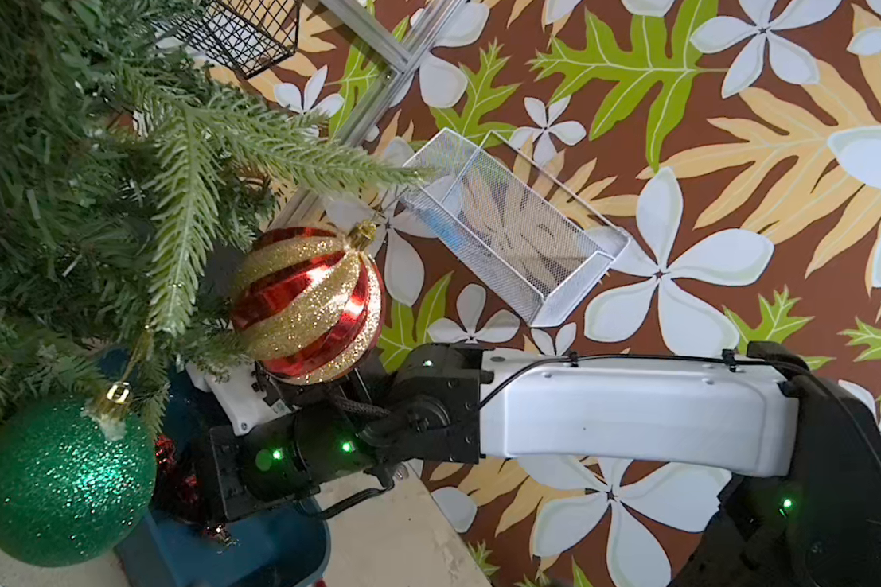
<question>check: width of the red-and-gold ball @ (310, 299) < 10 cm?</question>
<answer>yes</answer>
